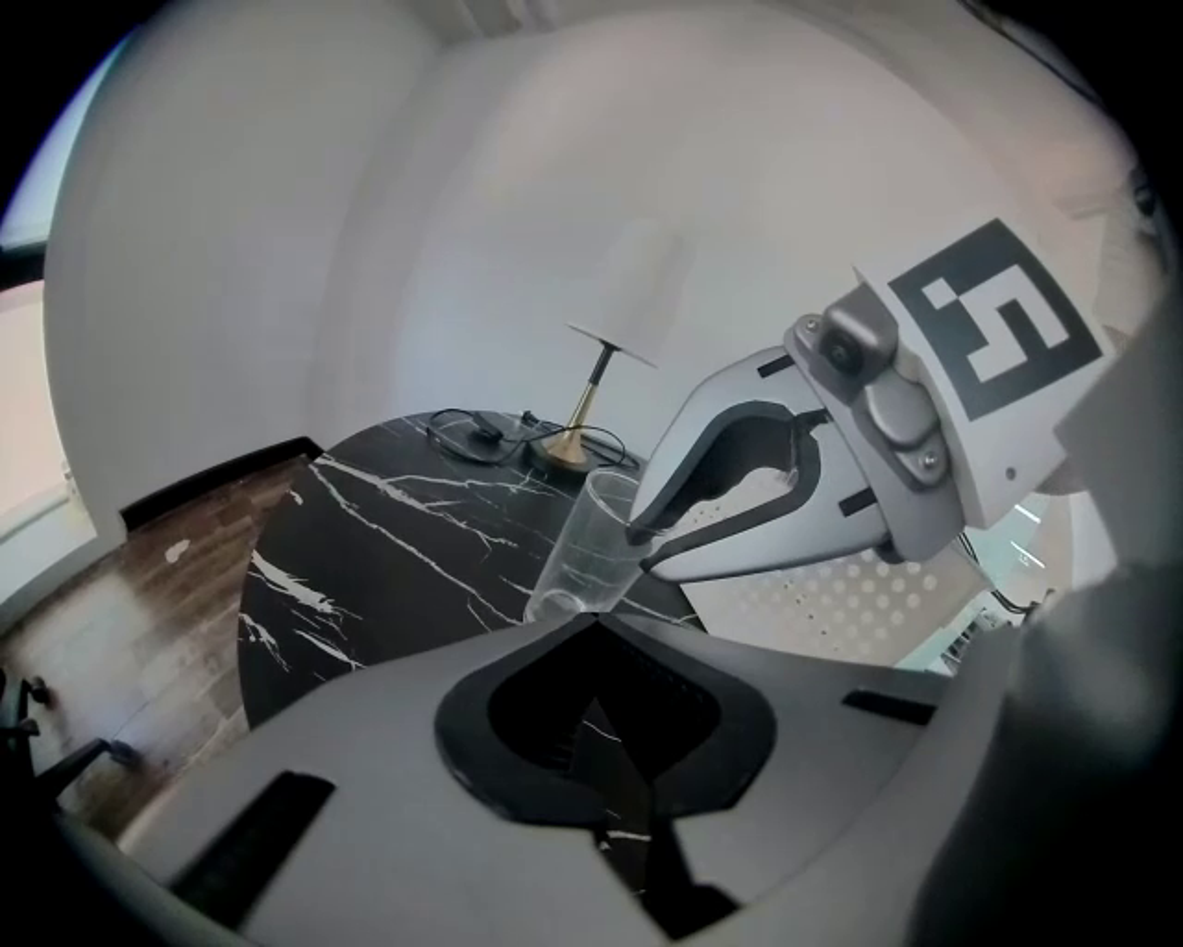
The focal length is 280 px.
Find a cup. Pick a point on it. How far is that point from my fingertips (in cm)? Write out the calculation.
Where the fingertips would meet: at (612, 603), depth ≈ 11.0 cm
Cup: at (588, 570), depth ≈ 14.9 cm
Ahead = object depth − fingertip depth = 14.9 − 11.0 = 3.9 cm
Right of the fingertips ≈ -1.1 cm
Down from the fingertips ≈ -0.1 cm
Distance = √(ahead² + right² + down²) = √(3.9² + (-1.1)² + (-0.1)²) = 4.1 cm
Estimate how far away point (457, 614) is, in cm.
18.3
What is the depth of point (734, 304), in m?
0.581
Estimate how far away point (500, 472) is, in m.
0.374
